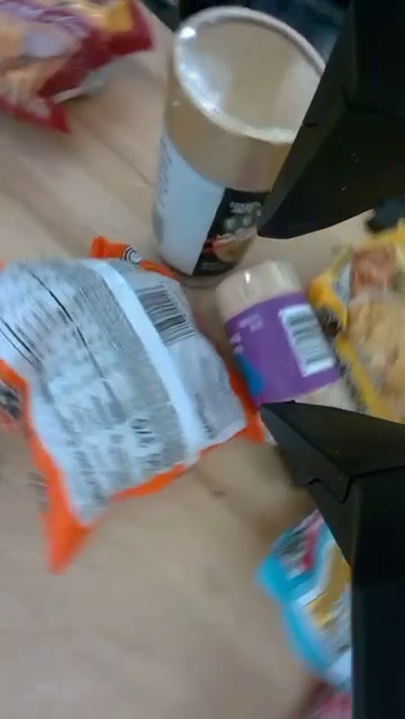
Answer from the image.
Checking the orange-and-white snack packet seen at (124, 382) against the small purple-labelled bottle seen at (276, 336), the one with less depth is the orange-and-white snack packet.
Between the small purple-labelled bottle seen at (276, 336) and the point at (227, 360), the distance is 4 cm.
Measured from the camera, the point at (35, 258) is 20 cm away.
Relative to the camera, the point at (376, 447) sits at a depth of 7 cm.
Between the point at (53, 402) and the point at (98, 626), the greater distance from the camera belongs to the point at (98, 626).
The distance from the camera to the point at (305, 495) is 20 cm.
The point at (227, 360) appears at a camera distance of 21 cm.
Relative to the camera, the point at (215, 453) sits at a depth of 19 cm.
